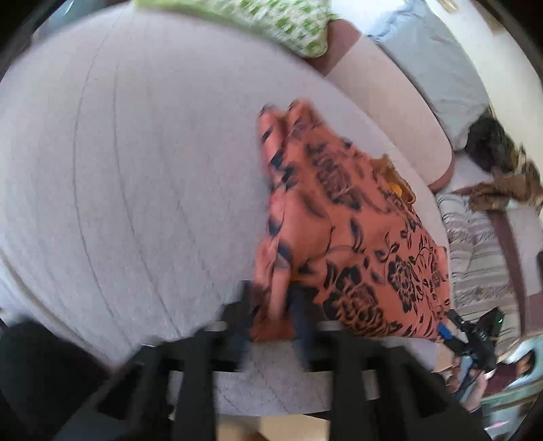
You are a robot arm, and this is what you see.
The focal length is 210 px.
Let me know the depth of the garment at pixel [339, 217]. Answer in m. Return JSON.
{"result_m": 0.164}
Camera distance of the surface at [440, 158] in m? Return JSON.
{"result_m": 0.603}
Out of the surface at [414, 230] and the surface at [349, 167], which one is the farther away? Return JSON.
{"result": "surface at [414, 230]"}
